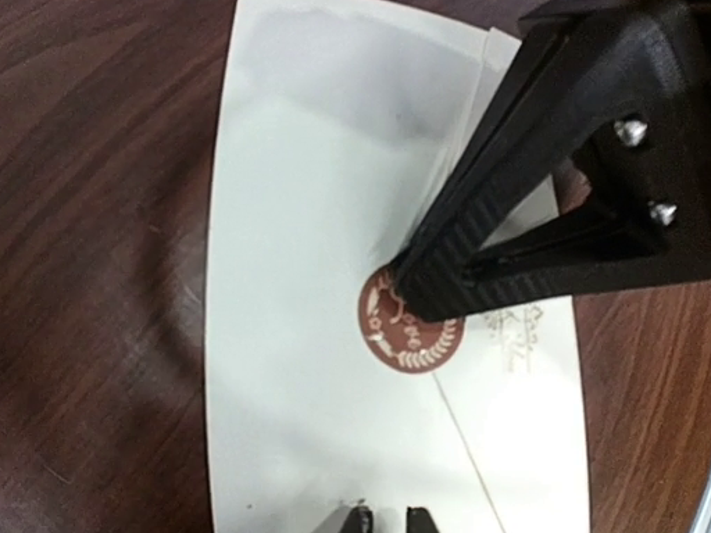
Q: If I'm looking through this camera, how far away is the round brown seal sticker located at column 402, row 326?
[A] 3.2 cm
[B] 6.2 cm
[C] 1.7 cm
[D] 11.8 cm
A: D
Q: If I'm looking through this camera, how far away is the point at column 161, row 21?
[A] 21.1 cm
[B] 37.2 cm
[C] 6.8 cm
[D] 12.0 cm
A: D
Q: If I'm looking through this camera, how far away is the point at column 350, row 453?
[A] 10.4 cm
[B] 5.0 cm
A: A
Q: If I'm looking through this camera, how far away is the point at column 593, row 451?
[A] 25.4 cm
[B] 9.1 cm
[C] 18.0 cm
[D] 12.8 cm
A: D
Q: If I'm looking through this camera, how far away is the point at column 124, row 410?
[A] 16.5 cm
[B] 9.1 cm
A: B
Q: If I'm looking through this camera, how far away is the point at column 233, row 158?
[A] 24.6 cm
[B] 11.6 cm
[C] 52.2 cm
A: B
